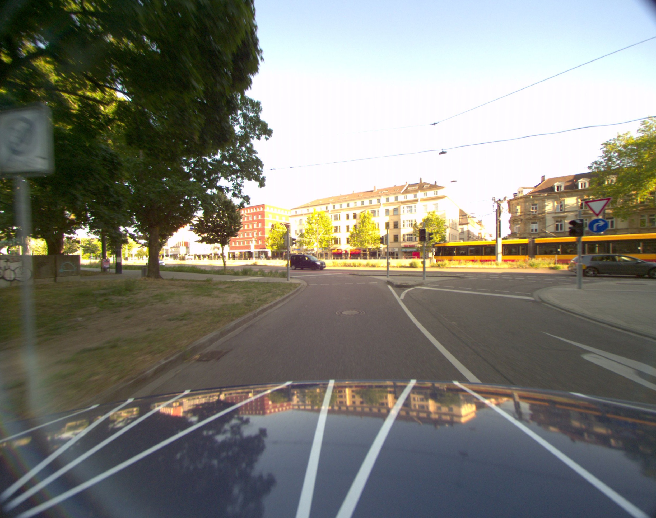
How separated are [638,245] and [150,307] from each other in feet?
145

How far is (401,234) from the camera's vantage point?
59.0 metres

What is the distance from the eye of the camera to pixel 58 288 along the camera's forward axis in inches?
430

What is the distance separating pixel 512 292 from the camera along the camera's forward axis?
413 inches

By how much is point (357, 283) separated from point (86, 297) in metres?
11.6

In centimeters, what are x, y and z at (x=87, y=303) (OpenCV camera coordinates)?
(-764, 141, 783)

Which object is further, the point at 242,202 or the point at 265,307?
the point at 242,202

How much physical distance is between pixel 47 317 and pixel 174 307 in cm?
268

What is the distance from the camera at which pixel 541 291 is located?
10769 millimetres

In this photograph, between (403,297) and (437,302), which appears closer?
(437,302)

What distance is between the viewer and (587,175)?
46.0 meters

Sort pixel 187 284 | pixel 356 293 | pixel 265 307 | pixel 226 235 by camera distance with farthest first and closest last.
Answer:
pixel 226 235, pixel 187 284, pixel 356 293, pixel 265 307

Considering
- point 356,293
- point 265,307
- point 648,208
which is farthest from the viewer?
point 648,208

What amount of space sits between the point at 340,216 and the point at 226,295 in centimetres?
6152

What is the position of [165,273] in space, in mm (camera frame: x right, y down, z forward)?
(-14974, 1323, 22558)

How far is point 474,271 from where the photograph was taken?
68.8ft

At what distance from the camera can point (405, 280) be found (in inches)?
601

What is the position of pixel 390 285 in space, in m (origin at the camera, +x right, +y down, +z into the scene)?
(3.30, 1.41, 12.60)

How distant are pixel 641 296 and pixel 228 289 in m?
16.5

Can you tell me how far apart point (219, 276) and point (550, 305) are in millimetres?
19986

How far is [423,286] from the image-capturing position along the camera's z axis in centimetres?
1219

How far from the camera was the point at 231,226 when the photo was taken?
21.1m

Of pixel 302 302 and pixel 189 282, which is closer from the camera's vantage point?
pixel 302 302
